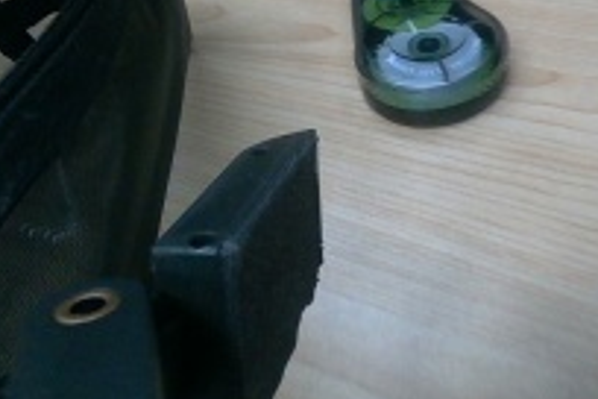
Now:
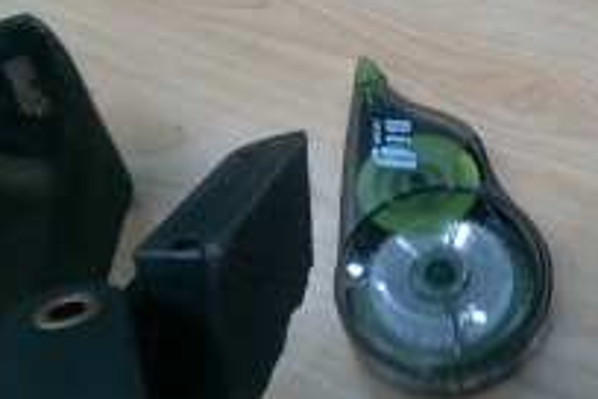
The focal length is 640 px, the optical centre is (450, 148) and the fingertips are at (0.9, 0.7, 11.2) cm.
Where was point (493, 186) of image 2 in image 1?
out of view
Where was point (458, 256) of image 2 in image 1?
[440, 33]
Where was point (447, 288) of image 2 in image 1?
[433, 53]
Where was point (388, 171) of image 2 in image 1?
out of view
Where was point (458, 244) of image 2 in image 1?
[439, 28]
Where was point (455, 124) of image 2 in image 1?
out of view
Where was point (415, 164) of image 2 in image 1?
out of view
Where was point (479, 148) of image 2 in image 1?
out of view
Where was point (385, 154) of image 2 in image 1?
out of view
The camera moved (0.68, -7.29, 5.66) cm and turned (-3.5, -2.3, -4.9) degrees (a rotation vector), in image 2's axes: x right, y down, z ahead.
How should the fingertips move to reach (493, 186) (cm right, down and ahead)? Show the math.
In image 1: out of view, so can't triangulate
Depth ≈ 15.8 cm
Right of the camera = (x - centre x) * depth / focal length = (493 - 450) * 15.8 / 640 = 1.1 cm
Down from the camera = (y - centre y) * depth / focal length = (186 - 148) * 15.8 / 640 = 0.9 cm
From the fingertips = (right, down, depth) - fingertips = (1.1, 0.9, 15.8) - (0.9, 0.7, 11.2) = (0.2, 0.2, 4.6) cm
Is that point where the fingertips would close? no
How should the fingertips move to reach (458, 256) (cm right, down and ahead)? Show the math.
In image 1: (440, 33)
Lens distortion: small
Without the rotation = (440, 33) rotated by (3.5, 2.3, 4.9) degrees = (477, -7)
Disparity in y = -7 - 256 = -263 px
Pixels from centre = -7 - 148 = -155 px
Depth = (focal length * move down - pixels from centre * move ahead) / disparity = (640 * (-7.29) - (-155) * 5.66) / (-263) = (-4665.6 - (-877.3)) / (-263) = -3788.3 / (-263) = 14.4 cm
Right of the camera = (x - centre x) * depth / focal length = (458 - 450) * 14.4 / 640 = 0.2 cm
Down from the camera = (y - centre y) * depth / focal length = (256 - 148) * 14.4 / 640 = 2.4 cm
From the fingertips = (right, down, depth) - fingertips = (0.2, 2.4, 14.4) - (0.9, 0.7, 11.2) = (-0.7, 1.7, 3.2) cm
Is that point where the fingertips would close? no
